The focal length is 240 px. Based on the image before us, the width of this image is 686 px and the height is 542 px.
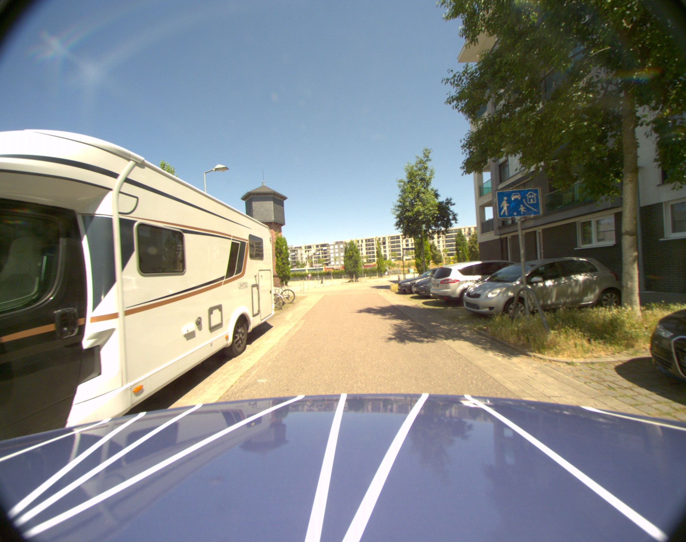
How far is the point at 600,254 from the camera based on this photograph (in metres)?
10.1

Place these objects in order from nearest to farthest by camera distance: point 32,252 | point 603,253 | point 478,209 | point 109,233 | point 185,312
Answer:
point 32,252, point 109,233, point 185,312, point 603,253, point 478,209

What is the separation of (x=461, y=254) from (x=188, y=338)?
126 feet

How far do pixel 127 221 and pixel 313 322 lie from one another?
20.1ft

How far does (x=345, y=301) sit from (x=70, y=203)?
1180cm

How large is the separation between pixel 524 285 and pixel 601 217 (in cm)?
753

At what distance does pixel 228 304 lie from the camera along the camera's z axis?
165 inches

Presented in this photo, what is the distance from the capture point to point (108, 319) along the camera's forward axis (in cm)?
209

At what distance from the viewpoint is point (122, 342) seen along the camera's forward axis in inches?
87.8

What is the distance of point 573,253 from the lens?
11360 millimetres

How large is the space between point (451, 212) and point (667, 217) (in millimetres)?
9313

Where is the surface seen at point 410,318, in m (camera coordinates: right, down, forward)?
(2.21, 1.51, 8.06)

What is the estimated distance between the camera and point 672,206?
7.86m

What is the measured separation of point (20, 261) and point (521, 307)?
8.05 m

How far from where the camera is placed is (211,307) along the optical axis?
3.70 meters

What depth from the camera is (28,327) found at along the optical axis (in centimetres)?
167

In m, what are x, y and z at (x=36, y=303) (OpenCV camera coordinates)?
(-2.23, 0.21, 1.75)

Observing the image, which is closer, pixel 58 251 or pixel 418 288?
pixel 58 251

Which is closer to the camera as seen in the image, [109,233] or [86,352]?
[86,352]

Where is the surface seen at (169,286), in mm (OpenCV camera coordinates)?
(-2119, 157, 2924)

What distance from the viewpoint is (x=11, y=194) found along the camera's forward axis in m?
1.55

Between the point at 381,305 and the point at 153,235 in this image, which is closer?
the point at 153,235

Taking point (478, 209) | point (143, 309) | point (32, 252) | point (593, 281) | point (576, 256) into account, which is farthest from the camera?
point (478, 209)
